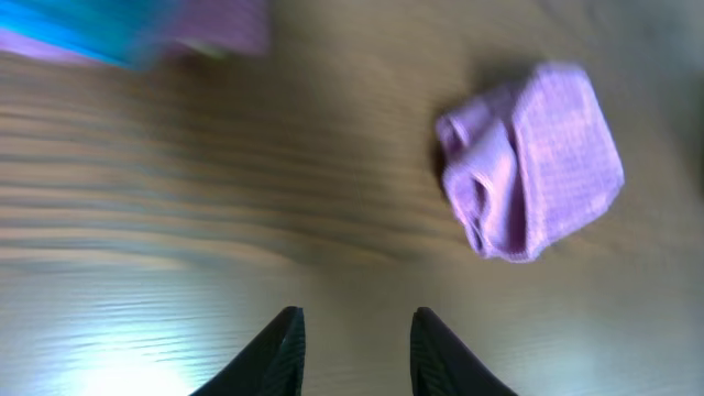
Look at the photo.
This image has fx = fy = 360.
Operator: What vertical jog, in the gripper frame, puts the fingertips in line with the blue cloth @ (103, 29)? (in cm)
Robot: For the arm to point straight at the blue cloth @ (103, 29), its up/down shift in the tool frame is 7.1 centimetres up.
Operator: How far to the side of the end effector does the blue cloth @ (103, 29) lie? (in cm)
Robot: The left/right displacement of the blue cloth @ (103, 29) relative to the tool tip is 10.0 centimetres left.
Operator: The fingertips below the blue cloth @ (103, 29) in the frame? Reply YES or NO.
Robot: YES.
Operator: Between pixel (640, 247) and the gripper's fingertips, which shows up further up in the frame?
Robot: Pixel (640, 247) is further up in the frame.
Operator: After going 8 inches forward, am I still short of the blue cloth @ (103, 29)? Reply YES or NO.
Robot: NO
